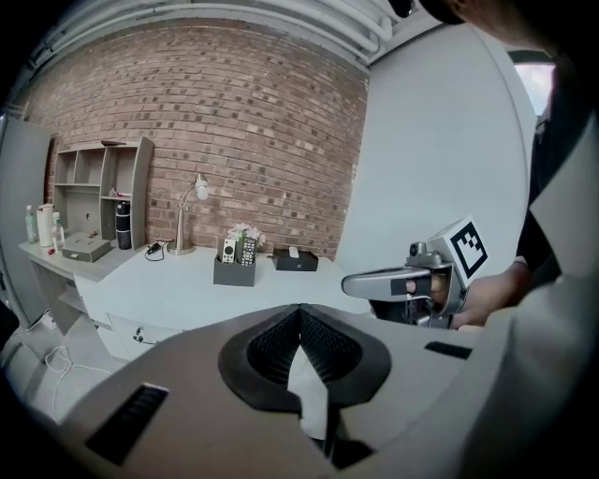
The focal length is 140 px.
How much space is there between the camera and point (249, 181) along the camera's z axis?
79.2 centimetres

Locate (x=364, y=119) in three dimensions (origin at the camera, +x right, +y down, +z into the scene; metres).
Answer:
(0.575, -1.019, 0.941)

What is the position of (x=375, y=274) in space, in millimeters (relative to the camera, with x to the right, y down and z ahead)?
(96, 46, 158)

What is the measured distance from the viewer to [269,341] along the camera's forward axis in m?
0.066

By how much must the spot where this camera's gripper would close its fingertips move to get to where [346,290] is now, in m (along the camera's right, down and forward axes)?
(0.054, 0.014, 0.058)

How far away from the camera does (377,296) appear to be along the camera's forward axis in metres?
0.147

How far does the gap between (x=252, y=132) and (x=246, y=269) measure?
78.4 centimetres

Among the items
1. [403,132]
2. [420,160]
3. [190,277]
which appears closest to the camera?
[190,277]

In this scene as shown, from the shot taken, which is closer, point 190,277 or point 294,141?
point 190,277

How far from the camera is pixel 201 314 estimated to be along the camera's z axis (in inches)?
13.44

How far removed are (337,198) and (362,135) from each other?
2.022ft

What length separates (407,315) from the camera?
15.9 centimetres

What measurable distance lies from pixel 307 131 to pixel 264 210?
24.08 inches

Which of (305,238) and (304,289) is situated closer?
(304,289)

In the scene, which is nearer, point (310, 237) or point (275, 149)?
point (275, 149)

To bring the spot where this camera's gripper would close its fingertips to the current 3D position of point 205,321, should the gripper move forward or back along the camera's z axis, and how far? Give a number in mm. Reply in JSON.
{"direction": "forward", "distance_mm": 216}

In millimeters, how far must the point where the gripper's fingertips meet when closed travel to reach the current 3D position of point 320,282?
646

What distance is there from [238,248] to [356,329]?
0.565 m

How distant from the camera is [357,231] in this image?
100.9 centimetres

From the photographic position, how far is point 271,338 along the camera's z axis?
68 millimetres

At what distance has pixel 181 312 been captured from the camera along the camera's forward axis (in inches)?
12.60

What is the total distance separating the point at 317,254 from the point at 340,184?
575 mm

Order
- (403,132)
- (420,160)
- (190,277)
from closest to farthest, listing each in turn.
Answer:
1. (190,277)
2. (420,160)
3. (403,132)

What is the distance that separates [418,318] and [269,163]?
3.067ft

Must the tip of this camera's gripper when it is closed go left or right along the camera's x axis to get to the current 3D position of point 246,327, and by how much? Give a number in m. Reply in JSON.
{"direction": "left", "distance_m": 0.036}

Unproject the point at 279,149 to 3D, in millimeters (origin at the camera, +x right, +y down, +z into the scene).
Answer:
(-115, -553, 799)

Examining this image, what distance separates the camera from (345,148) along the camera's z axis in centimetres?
95.4
